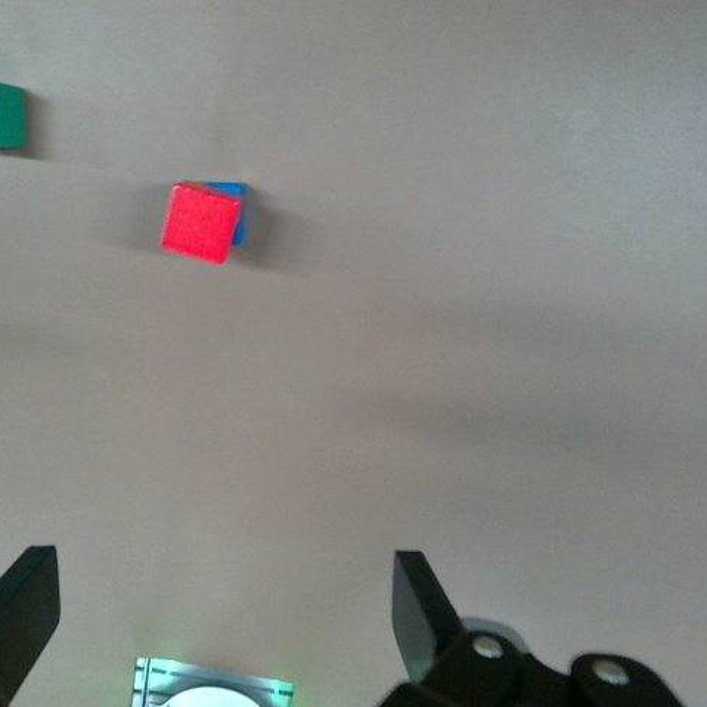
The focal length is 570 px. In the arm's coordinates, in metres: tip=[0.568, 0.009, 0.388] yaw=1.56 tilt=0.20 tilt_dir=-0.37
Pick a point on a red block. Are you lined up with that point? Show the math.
Red block: pixel (201, 213)
Where the gripper would land: (283, 295)
Gap right in the image ≈ -0.057 m
Gap up in the image ≈ 0.080 m
Image right, in the arm's axes = (cos(yaw), sin(yaw)) = (cos(1.56), sin(1.56)) = (0.011, 1.000)
Image up, in the arm's axes = (-sin(yaw), cos(yaw)) = (-1.000, 0.011)
Move = gap right · image right + gap up · image up = -0.057 · (0.011, 1.000) + 0.080 · (-1.000, 0.011) = (-0.081, -0.056) m
Target = tip + move = (0.568, 0.009) + (-0.081, -0.056) = (0.487, -0.047) m
Length of the move = √((-0.081)² + (-0.056)²) = 0.098 m
Lined up (within 0.02 m)? 0.098 ≥ 0.02, so no
